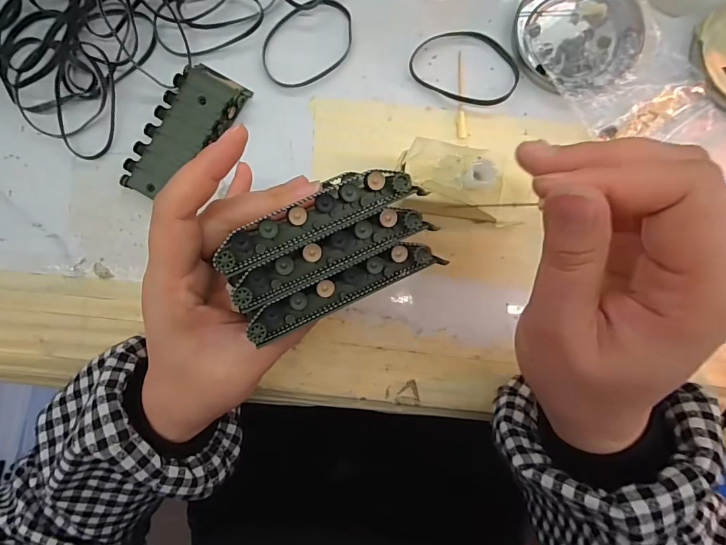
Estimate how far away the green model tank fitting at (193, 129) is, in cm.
27.1
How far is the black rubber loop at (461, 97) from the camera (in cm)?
27.2
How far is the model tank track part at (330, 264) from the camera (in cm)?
18.2
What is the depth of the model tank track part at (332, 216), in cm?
17.8
